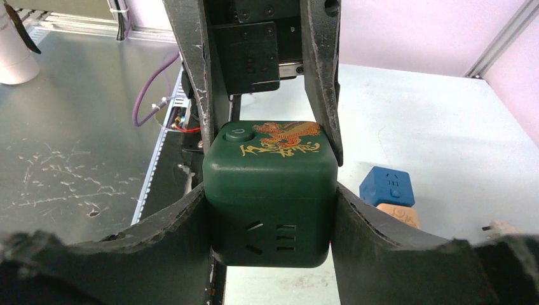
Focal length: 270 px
Q1. need width of the dark green cube adapter
A. 215 mm B. 27 mm C. 54 mm D. 108 mm
A1. C

